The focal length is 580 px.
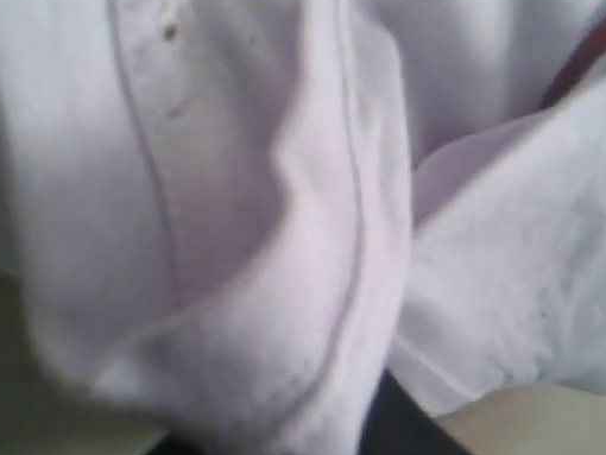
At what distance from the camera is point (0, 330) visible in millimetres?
107

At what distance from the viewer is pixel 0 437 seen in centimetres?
11.6

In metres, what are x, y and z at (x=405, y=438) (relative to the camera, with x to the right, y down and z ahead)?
(0.013, 0.027, 0.075)

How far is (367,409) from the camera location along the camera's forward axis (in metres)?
0.08

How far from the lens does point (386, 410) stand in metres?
0.08

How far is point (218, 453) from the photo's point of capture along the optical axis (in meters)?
0.07

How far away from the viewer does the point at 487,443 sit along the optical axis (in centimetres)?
29.7

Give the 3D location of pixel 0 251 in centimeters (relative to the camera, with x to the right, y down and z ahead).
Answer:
(-5.0, 0.4, 9.7)

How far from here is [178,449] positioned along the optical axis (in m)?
0.07

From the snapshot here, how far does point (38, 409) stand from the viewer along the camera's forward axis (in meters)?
0.12

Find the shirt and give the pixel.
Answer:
(279, 302)

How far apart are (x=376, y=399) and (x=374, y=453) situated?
0.01 m
